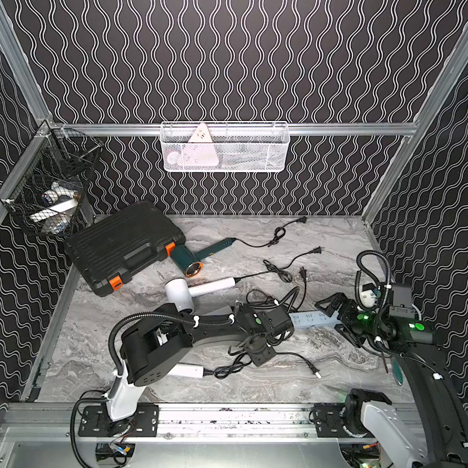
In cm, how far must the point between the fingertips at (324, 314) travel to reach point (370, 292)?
13.3
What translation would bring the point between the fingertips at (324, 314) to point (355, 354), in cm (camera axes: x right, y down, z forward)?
12.2, 13.5, 7.6
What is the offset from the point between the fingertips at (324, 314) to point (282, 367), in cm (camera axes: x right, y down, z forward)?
-10.2, 16.6, 5.7
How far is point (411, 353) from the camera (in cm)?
50.9
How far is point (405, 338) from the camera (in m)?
0.525
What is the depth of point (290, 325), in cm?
71.1
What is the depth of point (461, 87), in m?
0.801
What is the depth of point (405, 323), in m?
0.545
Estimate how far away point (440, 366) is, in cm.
48.7
